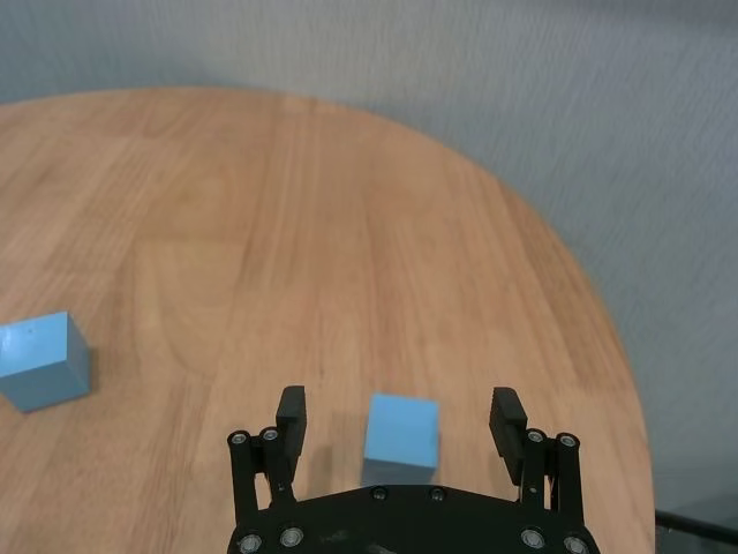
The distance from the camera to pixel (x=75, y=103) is 43.0 centimetres.
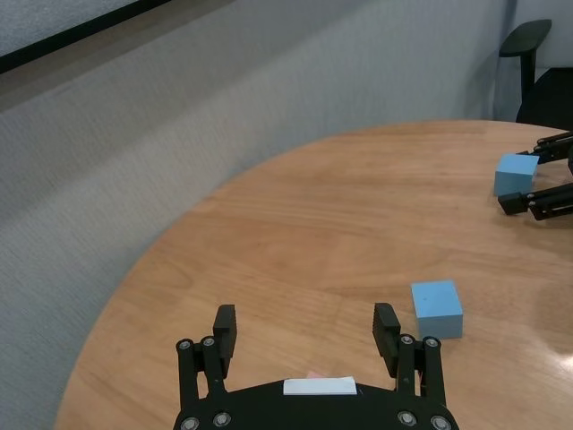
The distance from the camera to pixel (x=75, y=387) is 32.6 centimetres.
